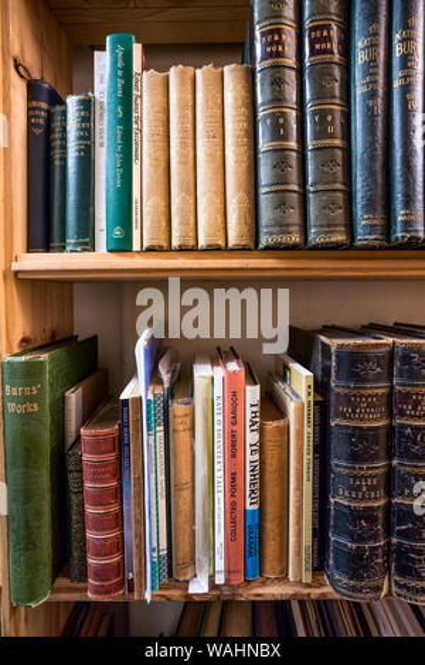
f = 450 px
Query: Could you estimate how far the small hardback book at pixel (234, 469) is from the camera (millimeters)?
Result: 462
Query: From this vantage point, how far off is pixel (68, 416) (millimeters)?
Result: 492
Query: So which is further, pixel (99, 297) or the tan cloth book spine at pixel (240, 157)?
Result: pixel (99, 297)
